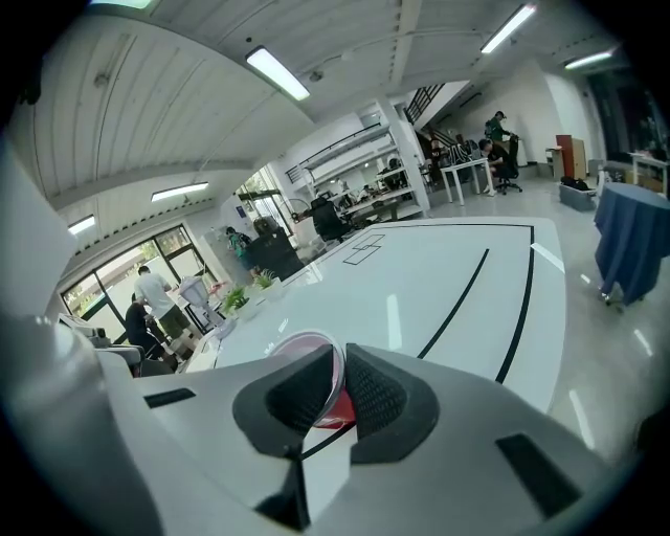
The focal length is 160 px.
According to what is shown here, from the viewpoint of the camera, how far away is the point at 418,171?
8.805ft

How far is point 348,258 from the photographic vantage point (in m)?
0.457

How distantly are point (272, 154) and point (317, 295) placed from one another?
4214 millimetres

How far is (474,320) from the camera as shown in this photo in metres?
0.135

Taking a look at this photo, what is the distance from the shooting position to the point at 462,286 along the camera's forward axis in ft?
0.597

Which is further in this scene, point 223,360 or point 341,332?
point 223,360

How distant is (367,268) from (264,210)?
5059 millimetres

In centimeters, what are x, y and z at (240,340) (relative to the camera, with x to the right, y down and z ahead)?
(-21.8, 16.7, 31.3)

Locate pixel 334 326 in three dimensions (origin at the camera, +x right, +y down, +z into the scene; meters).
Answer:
(-0.002, 0.091, 0.239)

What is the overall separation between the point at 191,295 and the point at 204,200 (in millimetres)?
4938

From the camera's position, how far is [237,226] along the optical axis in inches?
172.86

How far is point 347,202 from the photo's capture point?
4.117 m

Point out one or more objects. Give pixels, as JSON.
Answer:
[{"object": "red cup", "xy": [305, 349]}]

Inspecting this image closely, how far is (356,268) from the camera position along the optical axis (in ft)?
1.239

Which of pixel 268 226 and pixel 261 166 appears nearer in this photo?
pixel 261 166

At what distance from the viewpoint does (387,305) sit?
0.226m

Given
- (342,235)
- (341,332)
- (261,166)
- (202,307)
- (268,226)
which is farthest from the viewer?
(268,226)

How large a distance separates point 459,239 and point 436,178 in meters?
4.702
